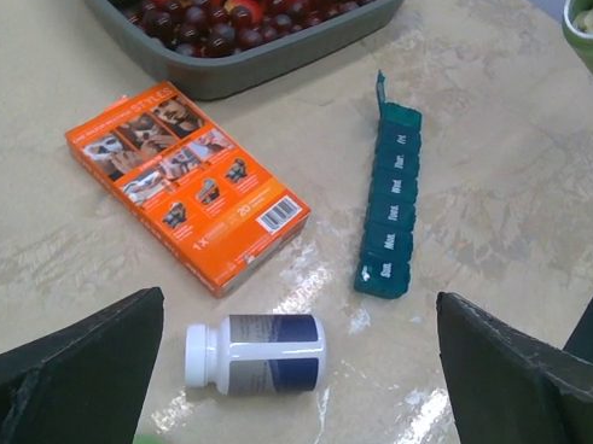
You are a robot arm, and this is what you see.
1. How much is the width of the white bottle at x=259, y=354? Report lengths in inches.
About 1.9in, judging by the image.
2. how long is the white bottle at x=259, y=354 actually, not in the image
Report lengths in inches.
around 3.4in
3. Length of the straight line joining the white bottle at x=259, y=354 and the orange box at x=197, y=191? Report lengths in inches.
About 5.6in, straight-line.
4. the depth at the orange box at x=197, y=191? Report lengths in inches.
Somewhere near 14.2in.
